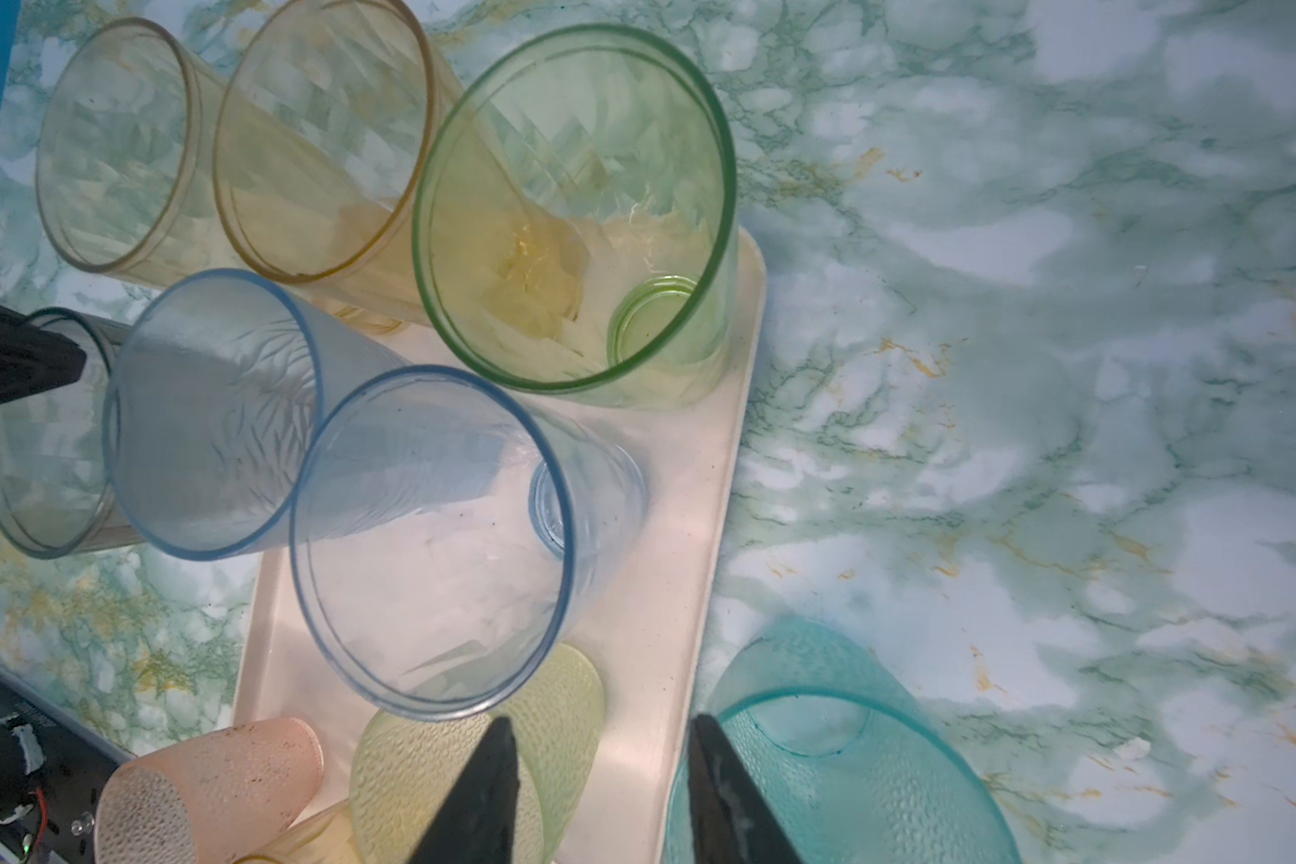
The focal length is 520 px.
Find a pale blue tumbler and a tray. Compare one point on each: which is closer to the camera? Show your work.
Pale blue tumbler: pixel (237, 367), depth: about 17.9 cm
Tray: pixel (637, 633), depth: about 25.4 cm
Depths: 17.9 < 25.4
Closer to the camera: pale blue tumbler
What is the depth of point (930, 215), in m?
0.227
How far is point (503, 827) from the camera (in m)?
0.082
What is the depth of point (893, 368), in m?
0.228
